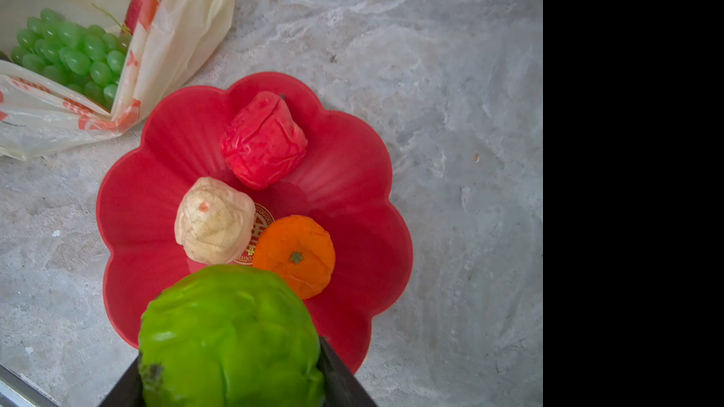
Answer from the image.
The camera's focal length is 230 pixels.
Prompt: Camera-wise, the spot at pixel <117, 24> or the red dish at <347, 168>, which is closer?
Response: the red dish at <347, 168>

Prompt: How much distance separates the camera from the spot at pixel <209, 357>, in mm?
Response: 59 millimetres

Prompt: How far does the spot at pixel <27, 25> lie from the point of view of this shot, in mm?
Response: 213 millimetres

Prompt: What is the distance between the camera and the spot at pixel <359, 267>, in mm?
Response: 212 millimetres

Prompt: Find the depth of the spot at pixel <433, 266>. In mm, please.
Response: 247 millimetres

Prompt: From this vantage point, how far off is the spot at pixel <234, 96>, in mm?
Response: 209 millimetres

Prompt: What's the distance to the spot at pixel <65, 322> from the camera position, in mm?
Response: 200 millimetres

